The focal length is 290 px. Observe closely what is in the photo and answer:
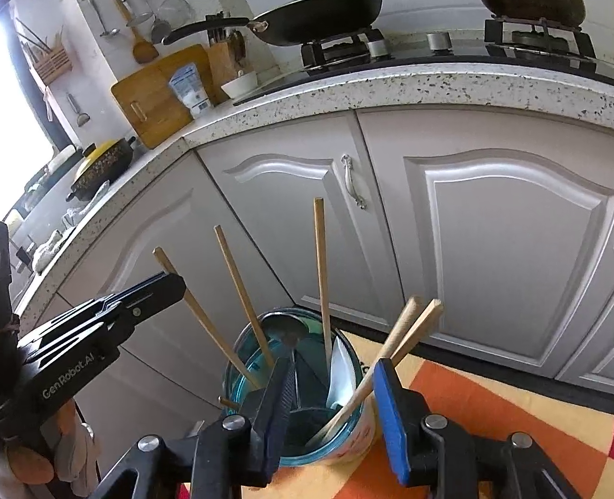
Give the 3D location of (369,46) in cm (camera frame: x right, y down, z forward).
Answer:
(9.1, -33.8, 38.1)

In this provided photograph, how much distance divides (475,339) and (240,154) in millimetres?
694

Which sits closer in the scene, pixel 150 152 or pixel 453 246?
pixel 453 246

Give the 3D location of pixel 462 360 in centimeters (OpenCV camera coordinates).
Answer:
(42.6, 29.4, 66.8)

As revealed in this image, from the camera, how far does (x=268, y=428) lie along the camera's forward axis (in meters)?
0.072

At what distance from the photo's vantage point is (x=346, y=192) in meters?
0.508

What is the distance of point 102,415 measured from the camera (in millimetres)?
507

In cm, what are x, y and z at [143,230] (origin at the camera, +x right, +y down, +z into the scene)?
(-37.6, -5.7, 59.1)

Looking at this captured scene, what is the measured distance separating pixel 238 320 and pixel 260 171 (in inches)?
18.69

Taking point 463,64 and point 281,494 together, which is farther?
point 463,64

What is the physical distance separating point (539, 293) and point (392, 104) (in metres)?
0.404

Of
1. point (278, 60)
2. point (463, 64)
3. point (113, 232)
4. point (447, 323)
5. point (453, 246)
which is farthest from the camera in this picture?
point (278, 60)

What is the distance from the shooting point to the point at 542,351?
1.539ft

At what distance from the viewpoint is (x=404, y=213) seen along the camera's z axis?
47.1cm

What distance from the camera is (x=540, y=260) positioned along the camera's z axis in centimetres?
35.1

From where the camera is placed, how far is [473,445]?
54 mm

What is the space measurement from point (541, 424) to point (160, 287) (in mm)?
359

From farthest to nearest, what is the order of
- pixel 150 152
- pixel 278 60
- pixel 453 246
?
pixel 278 60 > pixel 150 152 > pixel 453 246

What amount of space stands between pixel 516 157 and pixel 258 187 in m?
0.512

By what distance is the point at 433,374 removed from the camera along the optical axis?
27.7 centimetres

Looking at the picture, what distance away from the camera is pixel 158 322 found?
0.643 m

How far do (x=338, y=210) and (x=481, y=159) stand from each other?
0.967ft

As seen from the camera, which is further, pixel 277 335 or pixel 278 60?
pixel 278 60
